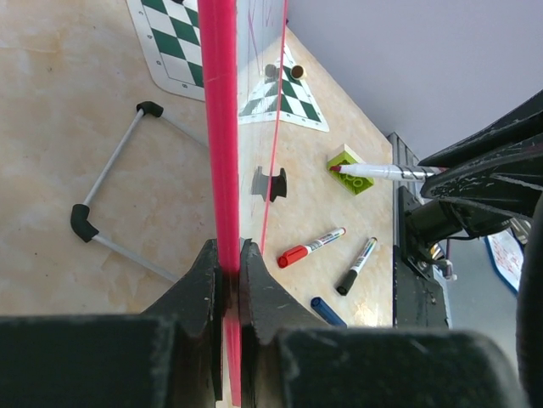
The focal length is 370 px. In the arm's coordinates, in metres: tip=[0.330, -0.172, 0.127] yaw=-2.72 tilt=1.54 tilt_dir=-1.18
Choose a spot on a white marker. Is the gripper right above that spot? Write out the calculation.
White marker: pixel (400, 173)
Going straight down, the gripper lands at: (121, 329)
Offset right in the picture: about 0.107 m
Offset up in the picture: about 0.077 m
Picture right, in the arm's axes = (cos(yaw), sin(yaw)) = (cos(-2.72), sin(-2.72)) = (-0.912, -0.409)
Picture up, in the arm's axes = (-sin(yaw), cos(yaw)) = (0.409, -0.912)
Move = offset right * picture right + offset up * picture up = 0.107 * (-0.912, -0.409) + 0.077 * (0.409, -0.912) = (-0.066, -0.114) m
Target = tip + move = (0.330, -0.172) + (-0.066, -0.114) = (0.264, -0.286) m
Length of the move = sqrt((-0.066)^2 + (-0.114)^2) = 0.132 m
Lined up (within 0.02 m)? 0.132 >= 0.02, so no
